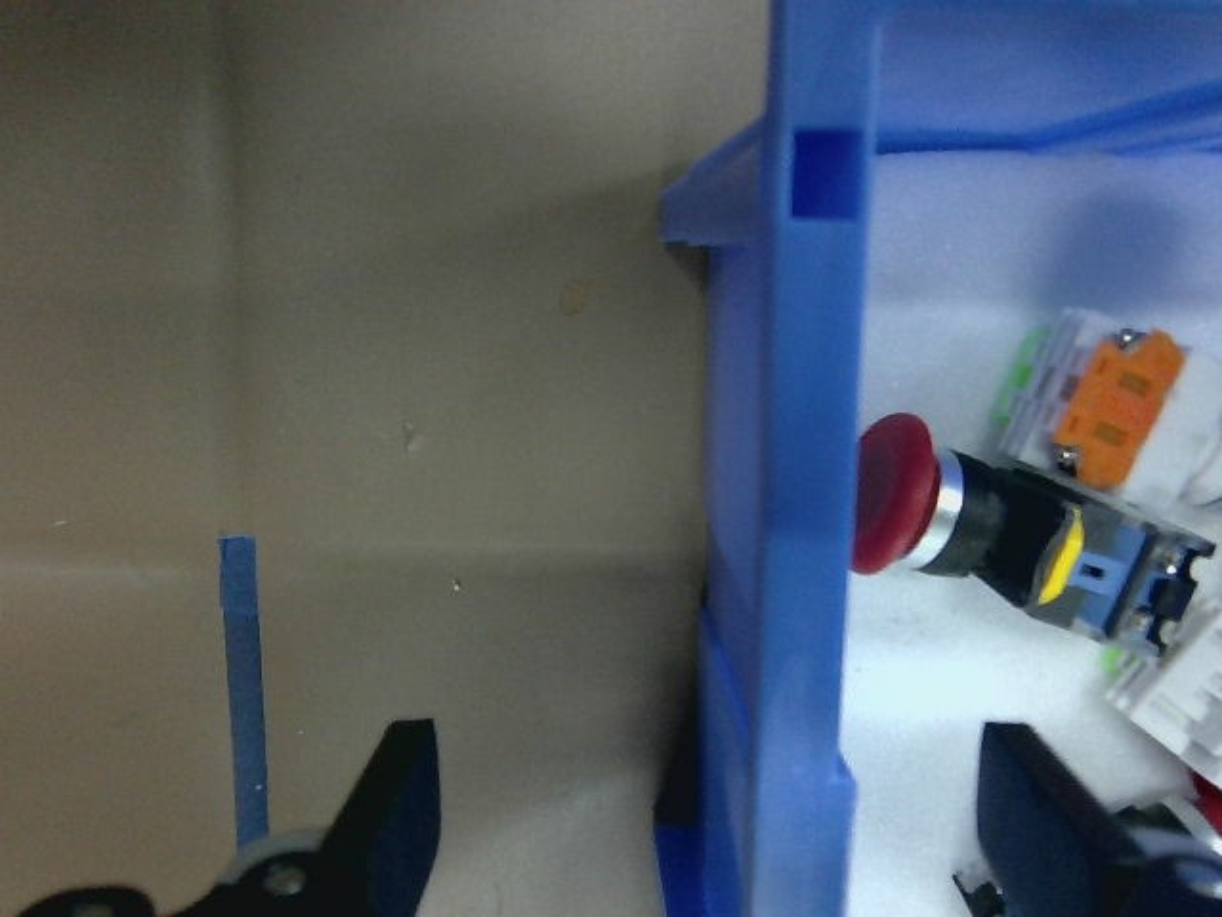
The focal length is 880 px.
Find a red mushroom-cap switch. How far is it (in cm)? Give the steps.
Location: (898, 463)
Opposite edges: (893, 562), (902, 414)
Apparent span = sqrt((902 - 893)^2 + (562 - 414)^2) = 148 px
Real span: about 3.5 cm
Distance from the camera = focal length * real span / apparent span = 880 * 3.5 / 148 = 20.8 cm
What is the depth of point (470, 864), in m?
0.267
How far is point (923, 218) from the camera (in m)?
0.216
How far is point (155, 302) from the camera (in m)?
0.229
